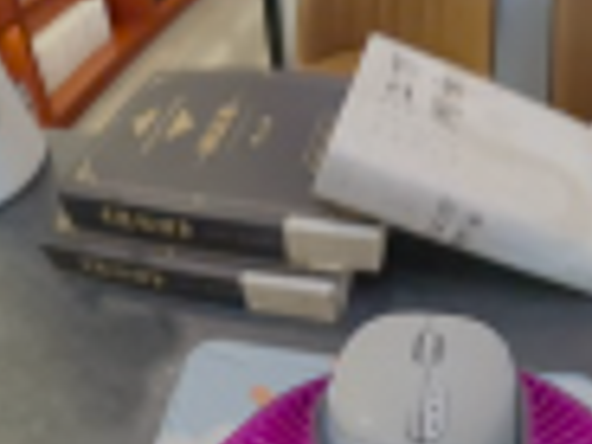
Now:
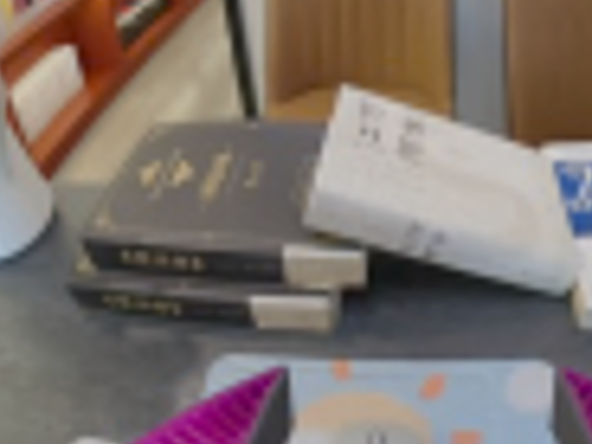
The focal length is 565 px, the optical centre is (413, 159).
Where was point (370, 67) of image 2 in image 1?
[407, 29]
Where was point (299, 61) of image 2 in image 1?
[331, 19]
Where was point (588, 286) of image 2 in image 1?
out of view
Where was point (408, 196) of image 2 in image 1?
[440, 167]
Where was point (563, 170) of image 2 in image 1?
out of view
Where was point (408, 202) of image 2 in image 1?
[440, 175]
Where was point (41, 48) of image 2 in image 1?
out of view
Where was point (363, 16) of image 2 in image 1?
out of view
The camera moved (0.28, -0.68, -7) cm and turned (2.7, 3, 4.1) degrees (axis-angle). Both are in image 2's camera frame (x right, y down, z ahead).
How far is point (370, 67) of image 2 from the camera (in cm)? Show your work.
Same point in image 1: (407, 29)
Lens distortion: small
With the camera's turn undone = (407, 29) rotated by (-2.7, -3, -4.1) degrees = (369, 58)
Parallax in y = 58 − 67 = -9 px, too small to triangulate
Depth ≈ 125.3 cm
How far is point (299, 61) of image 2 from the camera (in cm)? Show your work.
Same point in image 1: (331, 19)
Lens distortion: small
With the camera's turn undone = (331, 19) rotated by (-2.7, -3, -4.1) degrees = (293, 53)
Parallax in y = 53 − 61 = -8 px, too small to triangulate
Depth ≈ 125.1 cm
